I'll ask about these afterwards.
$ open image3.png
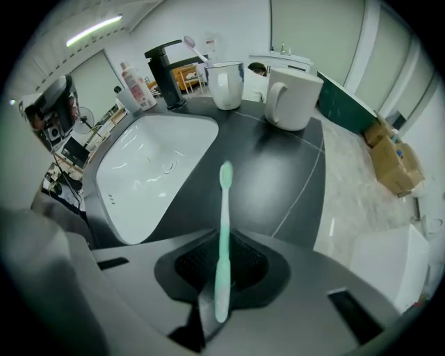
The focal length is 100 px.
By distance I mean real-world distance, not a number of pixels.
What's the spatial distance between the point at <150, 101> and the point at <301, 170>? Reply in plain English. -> Best guess: 52cm.
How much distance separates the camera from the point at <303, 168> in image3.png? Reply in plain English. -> 15cm, roughly.
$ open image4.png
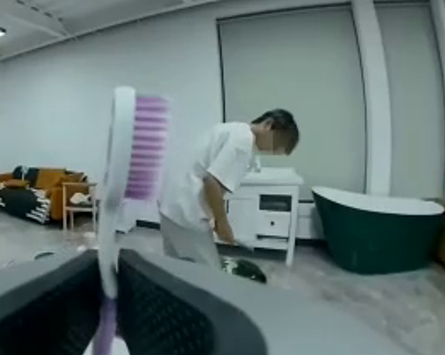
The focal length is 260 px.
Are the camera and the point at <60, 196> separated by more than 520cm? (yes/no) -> no
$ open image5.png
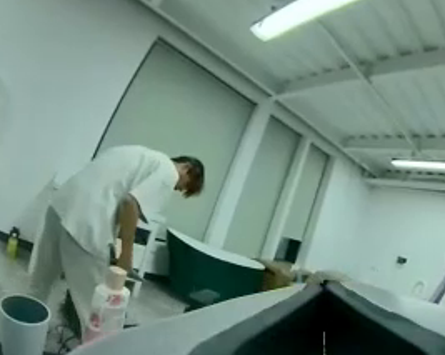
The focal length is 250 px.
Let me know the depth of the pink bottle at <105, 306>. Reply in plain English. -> Estimated at 40cm.
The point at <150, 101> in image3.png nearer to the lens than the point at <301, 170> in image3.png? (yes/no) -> no
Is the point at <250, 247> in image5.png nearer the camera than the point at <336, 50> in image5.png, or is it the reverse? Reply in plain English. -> The point at <336, 50> in image5.png is closer to the camera.
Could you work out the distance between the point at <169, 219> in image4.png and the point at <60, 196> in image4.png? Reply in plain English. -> ~208cm
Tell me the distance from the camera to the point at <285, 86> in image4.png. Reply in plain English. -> I'd say 287cm.
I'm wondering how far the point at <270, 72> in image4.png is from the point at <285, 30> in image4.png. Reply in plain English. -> Close to 52cm.
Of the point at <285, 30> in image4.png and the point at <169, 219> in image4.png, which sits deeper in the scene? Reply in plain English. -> The point at <285, 30> in image4.png, by depth.
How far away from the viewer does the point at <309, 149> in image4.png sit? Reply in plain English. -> The depth is 295cm.
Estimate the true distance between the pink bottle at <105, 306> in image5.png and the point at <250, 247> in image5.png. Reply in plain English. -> Somewhere around 345cm.
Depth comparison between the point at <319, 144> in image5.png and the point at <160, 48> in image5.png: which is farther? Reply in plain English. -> It's the point at <319, 144> in image5.png.
